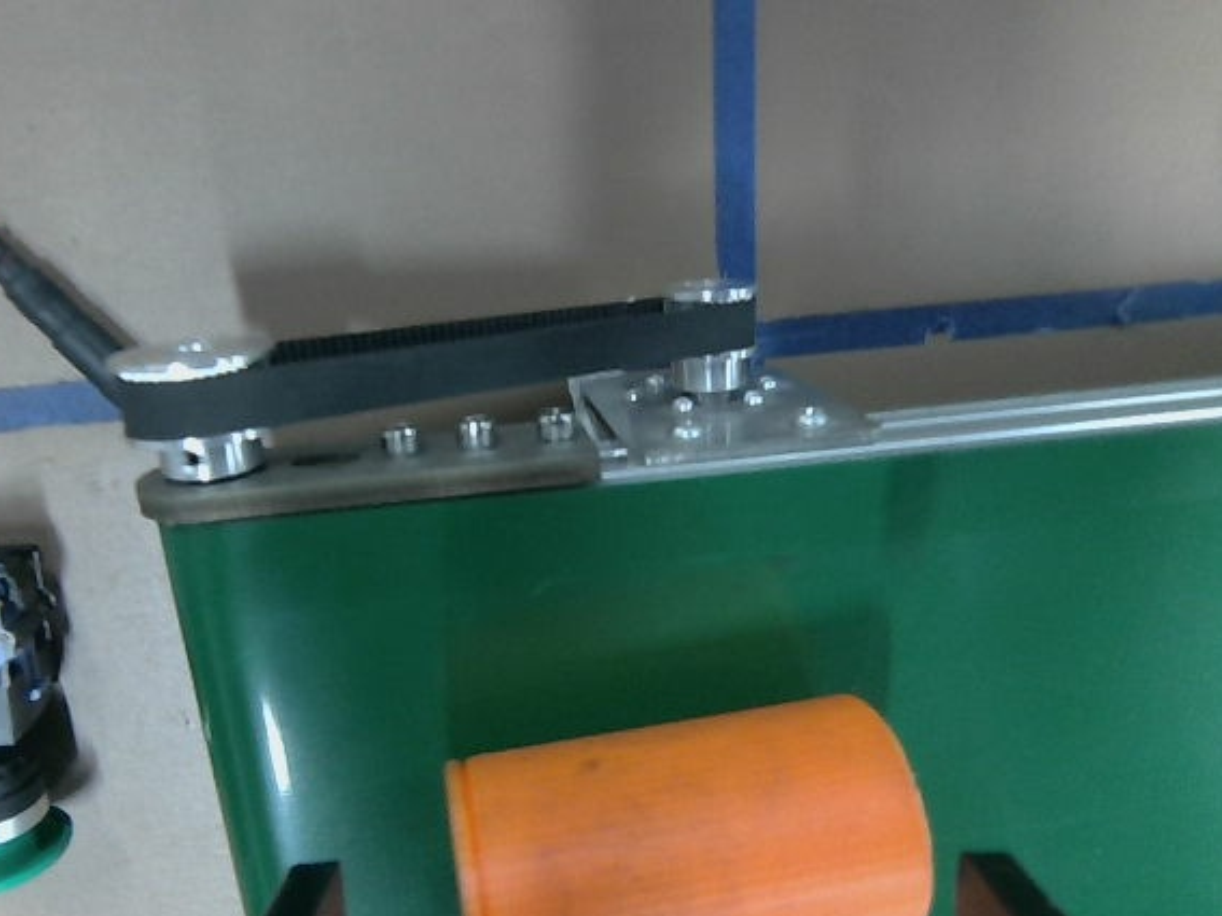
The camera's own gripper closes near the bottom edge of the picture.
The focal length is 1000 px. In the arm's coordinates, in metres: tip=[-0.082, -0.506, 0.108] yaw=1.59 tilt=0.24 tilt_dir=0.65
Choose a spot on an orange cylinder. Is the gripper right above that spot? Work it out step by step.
Orange cylinder: at (703, 850)
Where the gripper would land: (632, 851)
Gap right in the picture ≈ 0.012 m
Gap up in the picture ≈ -0.001 m
Picture right, in the arm's axes = (cos(yaw), sin(yaw)) = (cos(1.59), sin(1.59)) = (-0.019, 1.000)
Picture up, in the arm's axes = (-sin(yaw), cos(yaw)) = (-1.000, -0.019)
Move = gap right × picture right + gap up × picture up = 0.012 × (-0.019, 1.000) + (-0.001) × (-1.000, -0.019) = (0.001, 0.012) m
Target = tip + move = (-0.082, -0.506) + (0.001, 0.012) = (-0.081, -0.494) m
Length of the move = √(0.001² + 0.012²) = 0.012 m
Lined up (within 0.02 m)? 0.012 < 0.02, so yes
